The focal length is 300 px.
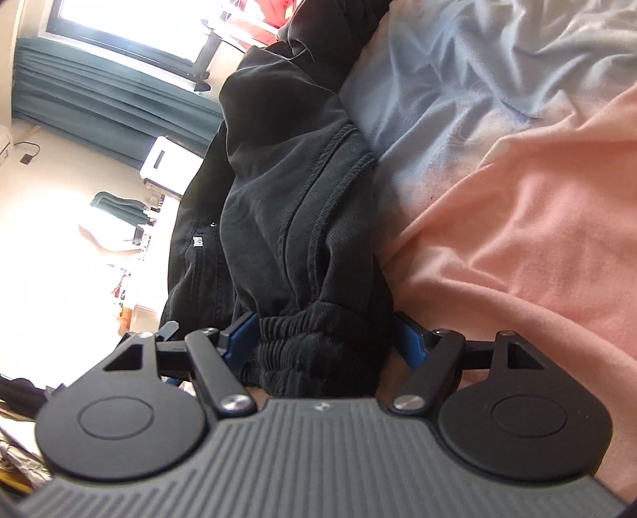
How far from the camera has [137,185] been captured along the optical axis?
6.035ft

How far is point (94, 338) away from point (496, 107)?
72.13 inches

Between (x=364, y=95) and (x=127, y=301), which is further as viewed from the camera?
(x=127, y=301)

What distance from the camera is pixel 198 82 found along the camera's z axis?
1565 millimetres

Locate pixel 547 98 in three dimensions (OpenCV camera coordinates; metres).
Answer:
(0.129, -0.086, 0.119)

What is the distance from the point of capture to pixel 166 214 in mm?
1461

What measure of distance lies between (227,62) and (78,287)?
63.23 inches

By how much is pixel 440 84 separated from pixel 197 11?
1180 mm

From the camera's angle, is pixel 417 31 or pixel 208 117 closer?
pixel 417 31

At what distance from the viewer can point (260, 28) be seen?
3.450ft

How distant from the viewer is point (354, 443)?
0.148 feet

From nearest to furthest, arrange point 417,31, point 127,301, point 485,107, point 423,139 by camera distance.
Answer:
point 485,107 → point 423,139 → point 417,31 → point 127,301

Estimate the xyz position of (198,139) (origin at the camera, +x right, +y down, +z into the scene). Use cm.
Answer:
(-85.3, -73.2, 178.9)

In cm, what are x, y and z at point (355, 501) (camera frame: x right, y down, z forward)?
(0.5, 3.8, 3.2)

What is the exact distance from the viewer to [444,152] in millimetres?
174

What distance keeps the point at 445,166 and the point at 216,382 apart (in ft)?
0.558

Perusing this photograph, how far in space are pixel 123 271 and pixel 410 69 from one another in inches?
63.04

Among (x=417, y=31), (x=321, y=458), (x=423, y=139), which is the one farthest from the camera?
(x=417, y=31)

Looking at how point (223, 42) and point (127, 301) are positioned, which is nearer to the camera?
point (127, 301)

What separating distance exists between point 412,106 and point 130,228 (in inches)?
77.28

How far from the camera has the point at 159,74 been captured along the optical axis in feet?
4.749

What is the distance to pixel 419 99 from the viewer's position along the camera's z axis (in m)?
0.220

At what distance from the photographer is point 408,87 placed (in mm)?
233
